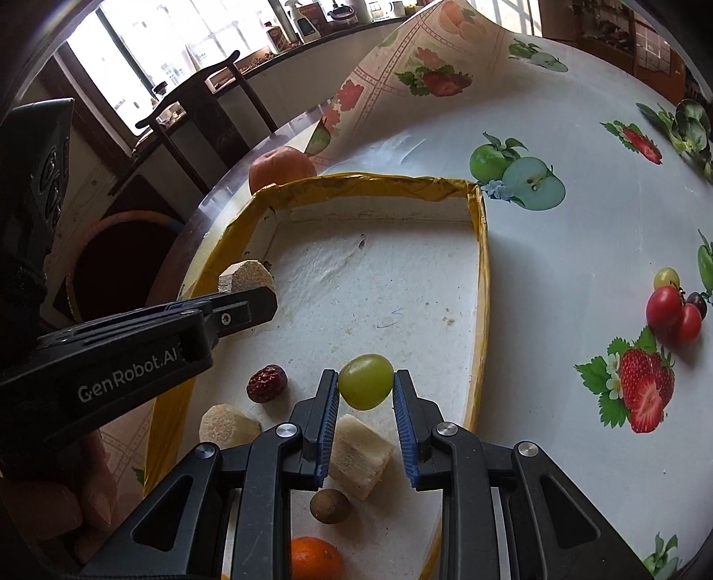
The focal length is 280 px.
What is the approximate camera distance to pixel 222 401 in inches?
7.07

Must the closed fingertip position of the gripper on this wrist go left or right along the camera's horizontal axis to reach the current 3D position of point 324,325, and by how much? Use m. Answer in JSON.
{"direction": "left", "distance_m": 0.028}

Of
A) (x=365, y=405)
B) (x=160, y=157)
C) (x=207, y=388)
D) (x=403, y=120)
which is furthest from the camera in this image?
(x=160, y=157)

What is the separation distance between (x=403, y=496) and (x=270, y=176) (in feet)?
0.86

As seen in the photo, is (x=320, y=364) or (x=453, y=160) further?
(x=453, y=160)

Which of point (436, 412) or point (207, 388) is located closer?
point (436, 412)

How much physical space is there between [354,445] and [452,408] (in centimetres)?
5.8

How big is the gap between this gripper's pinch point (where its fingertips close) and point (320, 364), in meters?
0.05

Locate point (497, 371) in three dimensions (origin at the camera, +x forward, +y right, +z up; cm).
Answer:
(14.2, 7.7, -3.7)

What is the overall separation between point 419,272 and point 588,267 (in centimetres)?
12.8

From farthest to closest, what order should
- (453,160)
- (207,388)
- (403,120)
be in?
(403,120), (453,160), (207,388)

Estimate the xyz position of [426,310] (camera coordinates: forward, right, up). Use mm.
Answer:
(169, 39, -2)

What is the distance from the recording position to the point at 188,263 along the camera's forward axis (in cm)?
35.2

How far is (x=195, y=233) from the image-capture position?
0.39 meters

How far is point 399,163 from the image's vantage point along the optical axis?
240mm

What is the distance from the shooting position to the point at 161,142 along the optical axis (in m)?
0.67

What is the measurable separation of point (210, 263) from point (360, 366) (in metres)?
0.15

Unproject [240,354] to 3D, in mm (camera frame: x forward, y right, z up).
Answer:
(195, -95, -36)

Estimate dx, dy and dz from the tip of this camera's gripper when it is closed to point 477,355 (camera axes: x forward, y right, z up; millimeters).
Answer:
(-10, 52, 14)

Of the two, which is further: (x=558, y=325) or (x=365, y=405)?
(x=558, y=325)

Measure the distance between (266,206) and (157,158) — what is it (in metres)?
0.97

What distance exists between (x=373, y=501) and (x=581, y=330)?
0.16m

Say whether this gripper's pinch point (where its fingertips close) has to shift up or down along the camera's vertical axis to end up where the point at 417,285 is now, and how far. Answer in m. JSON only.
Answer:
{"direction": "up", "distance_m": 0.051}

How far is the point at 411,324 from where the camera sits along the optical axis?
16.8 cm

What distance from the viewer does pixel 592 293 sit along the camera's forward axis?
13.9 cm

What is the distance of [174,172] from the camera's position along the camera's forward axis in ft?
2.55

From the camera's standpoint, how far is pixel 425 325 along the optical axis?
6.48 inches
